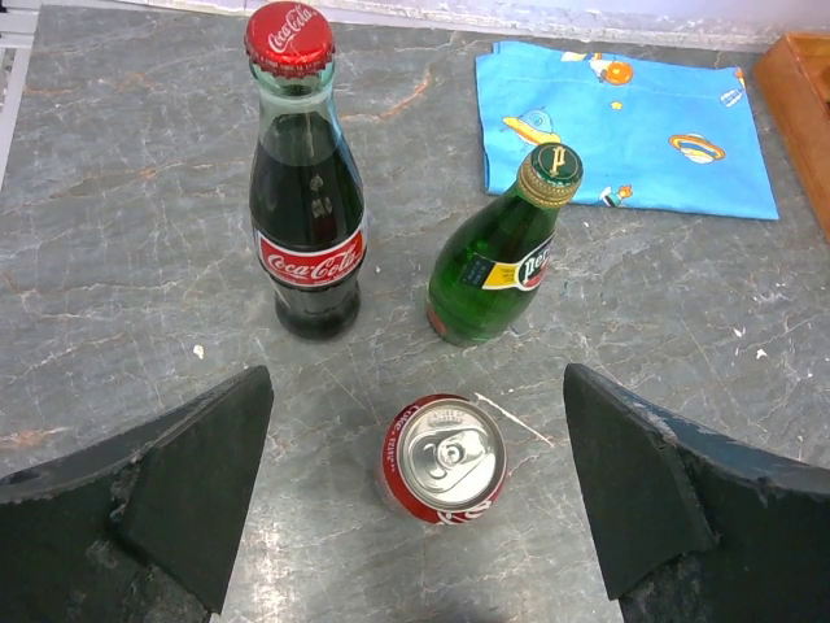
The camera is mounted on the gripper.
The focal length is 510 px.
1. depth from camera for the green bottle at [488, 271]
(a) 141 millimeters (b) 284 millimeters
(b) 284 millimeters
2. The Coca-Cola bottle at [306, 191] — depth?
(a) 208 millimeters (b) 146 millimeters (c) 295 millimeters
(a) 208 millimeters
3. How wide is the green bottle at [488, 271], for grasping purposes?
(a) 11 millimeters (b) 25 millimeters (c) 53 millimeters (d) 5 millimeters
(c) 53 millimeters
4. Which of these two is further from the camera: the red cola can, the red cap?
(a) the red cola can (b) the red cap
(a) the red cola can
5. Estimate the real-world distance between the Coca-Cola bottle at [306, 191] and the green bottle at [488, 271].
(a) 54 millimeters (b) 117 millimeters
(b) 117 millimeters
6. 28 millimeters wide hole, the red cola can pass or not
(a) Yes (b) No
(b) No
